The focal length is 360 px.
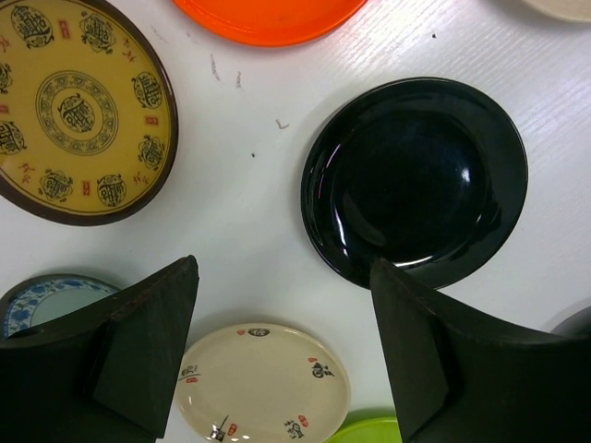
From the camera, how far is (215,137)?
0.249m

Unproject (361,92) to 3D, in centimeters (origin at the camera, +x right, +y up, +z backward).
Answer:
(4.1, 8.4, -23.6)

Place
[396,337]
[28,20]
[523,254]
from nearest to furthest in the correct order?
[396,337] → [28,20] → [523,254]

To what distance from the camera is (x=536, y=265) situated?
0.277 meters

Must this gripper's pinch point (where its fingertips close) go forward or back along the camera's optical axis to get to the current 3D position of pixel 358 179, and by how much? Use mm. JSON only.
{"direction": "forward", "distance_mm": 102}

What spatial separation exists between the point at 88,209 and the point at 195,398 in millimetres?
190

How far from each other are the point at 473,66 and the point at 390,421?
29.6 centimetres

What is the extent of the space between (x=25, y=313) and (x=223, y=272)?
171 mm

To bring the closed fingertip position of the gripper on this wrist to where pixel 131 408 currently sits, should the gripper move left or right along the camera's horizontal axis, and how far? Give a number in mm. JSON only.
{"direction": "left", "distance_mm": 36}

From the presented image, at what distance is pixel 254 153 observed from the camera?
0.826ft

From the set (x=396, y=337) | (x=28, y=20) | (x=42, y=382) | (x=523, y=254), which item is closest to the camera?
(x=42, y=382)

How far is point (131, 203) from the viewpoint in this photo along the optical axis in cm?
25.7

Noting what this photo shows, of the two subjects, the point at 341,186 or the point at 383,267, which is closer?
the point at 383,267

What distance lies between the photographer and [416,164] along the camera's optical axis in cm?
24.7

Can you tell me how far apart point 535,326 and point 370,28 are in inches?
10.52

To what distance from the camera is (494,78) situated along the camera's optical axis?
0.230m

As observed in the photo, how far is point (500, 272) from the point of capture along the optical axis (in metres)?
0.281

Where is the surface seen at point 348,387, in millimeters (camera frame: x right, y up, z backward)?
(42, -141, -308)

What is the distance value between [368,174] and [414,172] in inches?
1.22

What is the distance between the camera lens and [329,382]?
0.317 meters

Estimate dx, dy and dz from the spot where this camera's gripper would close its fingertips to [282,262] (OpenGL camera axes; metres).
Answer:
(-0.006, -0.013, -0.132)

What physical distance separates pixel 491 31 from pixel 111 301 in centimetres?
25.2

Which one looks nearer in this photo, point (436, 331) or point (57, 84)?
point (436, 331)

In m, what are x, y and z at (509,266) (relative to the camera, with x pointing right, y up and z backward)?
(0.163, -0.034, -0.278)

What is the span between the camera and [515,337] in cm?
6.7

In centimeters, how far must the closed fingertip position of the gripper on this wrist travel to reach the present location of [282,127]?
12.6

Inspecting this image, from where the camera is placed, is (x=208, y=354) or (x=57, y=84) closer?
(x=57, y=84)
